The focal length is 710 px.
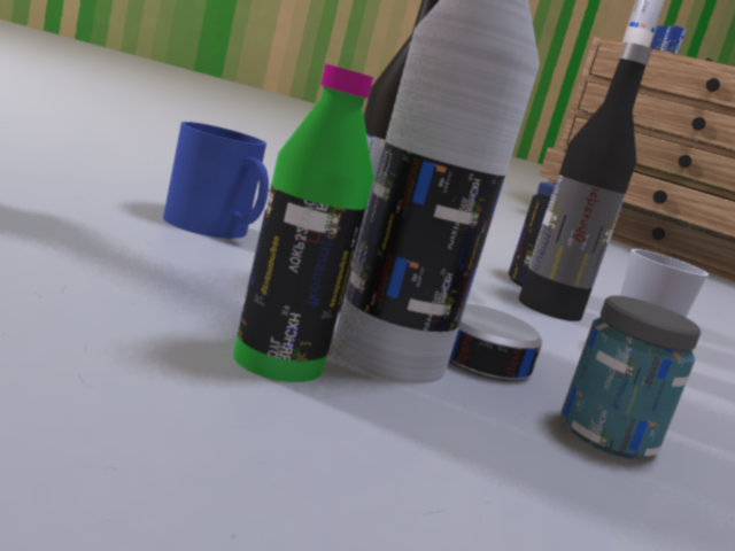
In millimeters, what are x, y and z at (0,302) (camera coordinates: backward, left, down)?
(-464, 230, 17)

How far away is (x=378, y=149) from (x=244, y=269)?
0.17 metres

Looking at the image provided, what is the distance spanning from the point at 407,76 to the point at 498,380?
0.24 metres

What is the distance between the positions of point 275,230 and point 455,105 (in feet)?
0.45

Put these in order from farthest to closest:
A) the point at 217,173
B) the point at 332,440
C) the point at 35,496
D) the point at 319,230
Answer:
the point at 217,173, the point at 319,230, the point at 332,440, the point at 35,496

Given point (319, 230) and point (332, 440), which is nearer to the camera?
point (332, 440)

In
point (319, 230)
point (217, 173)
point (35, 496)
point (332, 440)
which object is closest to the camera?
point (35, 496)

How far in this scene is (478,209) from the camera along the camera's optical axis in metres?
0.48

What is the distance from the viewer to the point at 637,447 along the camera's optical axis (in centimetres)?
46.3

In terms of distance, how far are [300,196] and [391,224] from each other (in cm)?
7.9

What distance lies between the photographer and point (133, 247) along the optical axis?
64.1 centimetres

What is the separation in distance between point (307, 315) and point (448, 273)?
10.3 centimetres

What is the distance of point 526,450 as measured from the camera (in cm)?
44.5

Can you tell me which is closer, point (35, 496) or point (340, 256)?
point (35, 496)

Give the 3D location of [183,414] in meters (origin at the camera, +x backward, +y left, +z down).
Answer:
(-0.385, 0.097, 0.074)

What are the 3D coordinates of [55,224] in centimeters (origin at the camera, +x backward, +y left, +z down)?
(-64.8, 27.4, -4.5)

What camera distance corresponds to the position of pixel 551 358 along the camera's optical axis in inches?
25.11

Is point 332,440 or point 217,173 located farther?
point 217,173

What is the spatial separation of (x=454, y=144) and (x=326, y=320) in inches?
5.49

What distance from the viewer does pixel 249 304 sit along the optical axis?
454mm

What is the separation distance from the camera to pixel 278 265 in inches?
17.20

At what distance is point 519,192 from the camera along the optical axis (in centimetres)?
209.6

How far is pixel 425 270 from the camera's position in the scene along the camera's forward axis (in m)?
0.48
